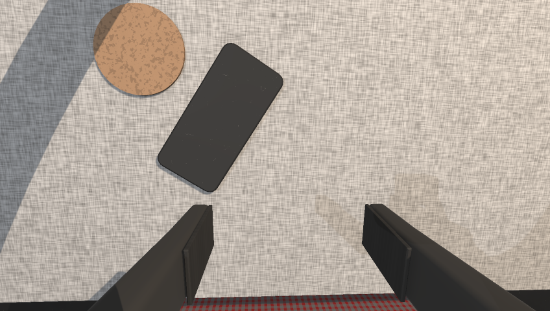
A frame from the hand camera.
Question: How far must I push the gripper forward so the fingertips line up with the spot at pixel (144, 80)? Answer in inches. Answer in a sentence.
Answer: That'd be 7 in.

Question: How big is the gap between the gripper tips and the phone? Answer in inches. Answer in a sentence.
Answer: Distance is 8 in.

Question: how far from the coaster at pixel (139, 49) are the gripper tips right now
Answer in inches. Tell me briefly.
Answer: 10 in from the fingertips.

